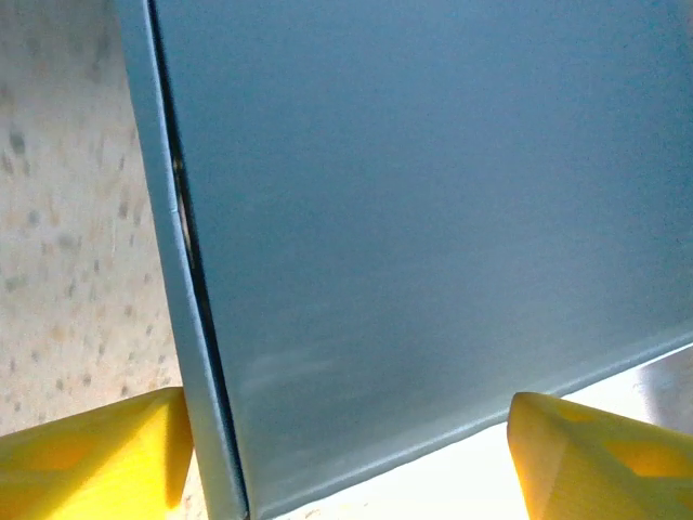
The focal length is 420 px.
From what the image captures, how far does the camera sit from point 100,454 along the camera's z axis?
64 millimetres

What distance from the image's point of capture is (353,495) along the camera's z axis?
0.582ft

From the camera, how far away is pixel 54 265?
117mm

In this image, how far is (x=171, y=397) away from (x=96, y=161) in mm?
73

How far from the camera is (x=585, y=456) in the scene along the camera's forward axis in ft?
0.21

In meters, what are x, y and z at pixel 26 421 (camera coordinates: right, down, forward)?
(-0.092, 0.047, 0.120)

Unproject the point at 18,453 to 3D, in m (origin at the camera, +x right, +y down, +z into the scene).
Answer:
(-0.050, 0.030, 0.064)

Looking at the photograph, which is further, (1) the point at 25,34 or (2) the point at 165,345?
(2) the point at 165,345

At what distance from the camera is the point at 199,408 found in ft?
0.28

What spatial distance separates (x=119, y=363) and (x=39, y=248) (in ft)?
0.13

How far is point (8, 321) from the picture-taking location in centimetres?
11.4

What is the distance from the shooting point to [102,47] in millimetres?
113

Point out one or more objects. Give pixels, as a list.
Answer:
- side wall [188, 325]

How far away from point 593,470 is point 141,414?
7.6 cm

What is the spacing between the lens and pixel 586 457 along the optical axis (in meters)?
0.06

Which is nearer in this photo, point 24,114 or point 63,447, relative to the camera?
point 63,447

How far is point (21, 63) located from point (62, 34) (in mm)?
13

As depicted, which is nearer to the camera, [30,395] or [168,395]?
[168,395]
